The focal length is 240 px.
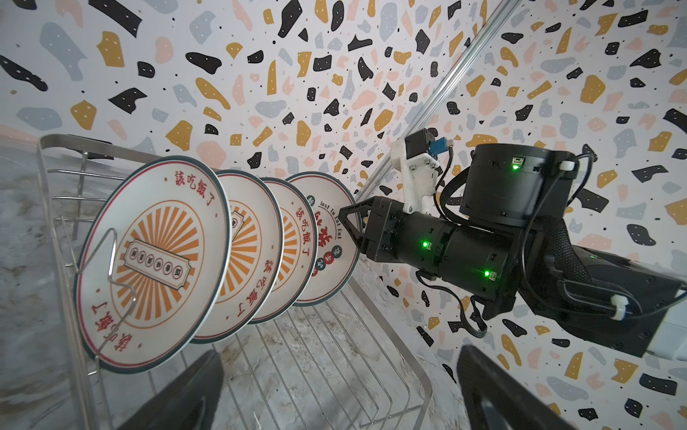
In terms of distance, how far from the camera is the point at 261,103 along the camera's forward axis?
488 mm

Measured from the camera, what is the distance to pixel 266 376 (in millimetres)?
308

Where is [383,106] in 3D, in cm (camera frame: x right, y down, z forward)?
(12.1, -31.1, 66.7)

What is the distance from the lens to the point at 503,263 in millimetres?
199

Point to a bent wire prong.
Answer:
[112,260]

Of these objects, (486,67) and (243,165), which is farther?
(486,67)

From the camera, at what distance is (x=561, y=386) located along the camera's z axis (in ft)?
1.738

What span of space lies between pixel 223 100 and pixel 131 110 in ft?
0.462

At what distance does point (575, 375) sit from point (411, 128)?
0.702 m

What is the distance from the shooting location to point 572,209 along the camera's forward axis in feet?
1.869

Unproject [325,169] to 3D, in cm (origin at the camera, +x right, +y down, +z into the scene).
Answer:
(-4.0, -15.6, 70.4)

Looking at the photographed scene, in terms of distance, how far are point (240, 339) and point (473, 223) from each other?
30.9cm

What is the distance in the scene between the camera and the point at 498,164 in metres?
0.191

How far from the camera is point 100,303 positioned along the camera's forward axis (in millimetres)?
229

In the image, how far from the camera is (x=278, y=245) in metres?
0.247

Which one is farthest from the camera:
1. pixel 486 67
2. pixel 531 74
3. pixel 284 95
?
pixel 486 67

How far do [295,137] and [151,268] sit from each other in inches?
17.13

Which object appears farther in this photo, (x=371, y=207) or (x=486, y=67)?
(x=486, y=67)

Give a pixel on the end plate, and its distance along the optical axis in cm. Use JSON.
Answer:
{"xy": [327, 238], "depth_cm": 37.2}
